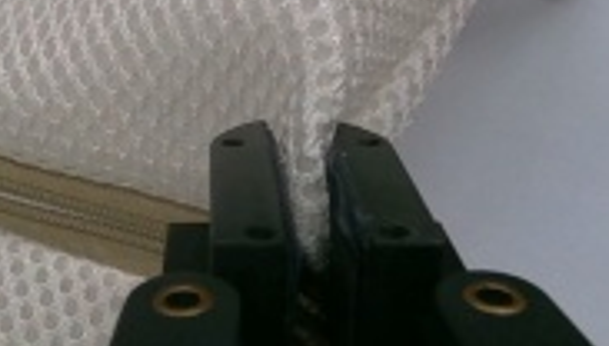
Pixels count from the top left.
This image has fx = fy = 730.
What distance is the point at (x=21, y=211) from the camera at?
0.145 m
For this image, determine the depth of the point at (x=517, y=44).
0.238 m
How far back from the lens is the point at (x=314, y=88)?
0.113 m
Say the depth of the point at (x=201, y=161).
0.131 m
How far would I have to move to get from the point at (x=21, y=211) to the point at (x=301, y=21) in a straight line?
0.073 m
